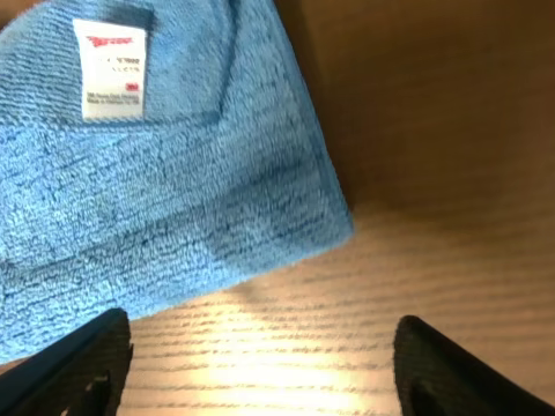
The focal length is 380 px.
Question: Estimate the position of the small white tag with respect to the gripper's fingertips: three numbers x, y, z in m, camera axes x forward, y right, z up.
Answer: (0.025, -0.048, 0.088)

